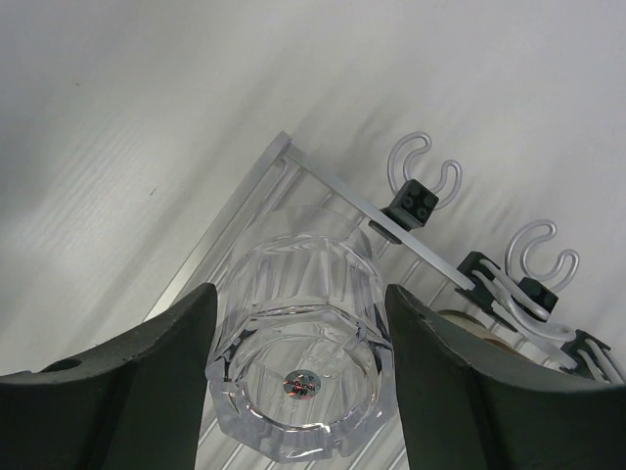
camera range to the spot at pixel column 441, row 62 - 28.0 cm
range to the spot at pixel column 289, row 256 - 14.8 cm
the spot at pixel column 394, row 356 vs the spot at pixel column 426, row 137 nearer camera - the spot at pixel column 394, row 356
